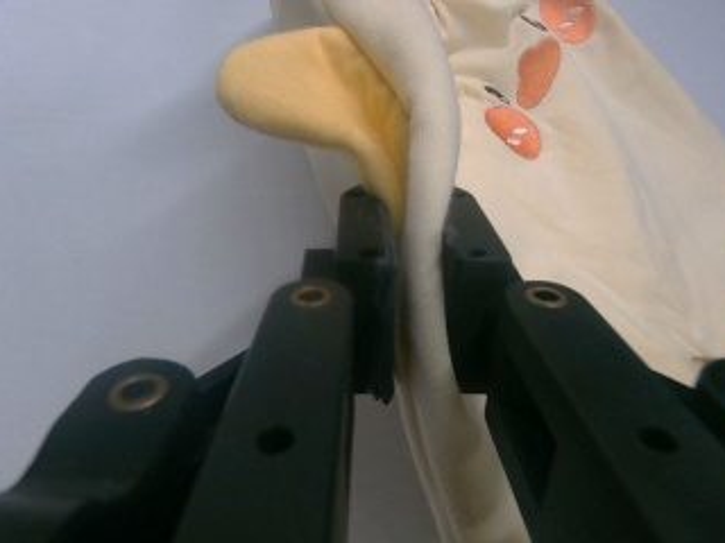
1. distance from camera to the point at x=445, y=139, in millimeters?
about 102 mm
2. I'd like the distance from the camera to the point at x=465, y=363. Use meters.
about 0.092 m
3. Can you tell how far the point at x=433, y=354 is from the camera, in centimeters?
about 9.3 cm
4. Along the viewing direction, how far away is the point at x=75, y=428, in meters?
about 0.058 m
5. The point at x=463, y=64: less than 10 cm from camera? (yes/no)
no
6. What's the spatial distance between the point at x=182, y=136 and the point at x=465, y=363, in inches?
about 5.4 in
